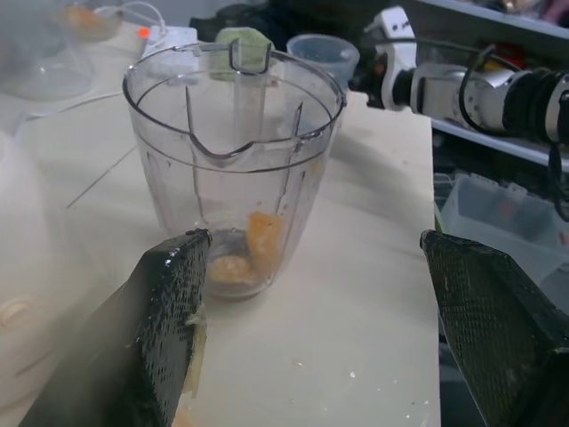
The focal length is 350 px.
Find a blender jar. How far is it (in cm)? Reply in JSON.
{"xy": [234, 119], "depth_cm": 28.0}
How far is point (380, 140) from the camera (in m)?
0.531
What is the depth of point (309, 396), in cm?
25.5
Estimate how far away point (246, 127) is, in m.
0.285
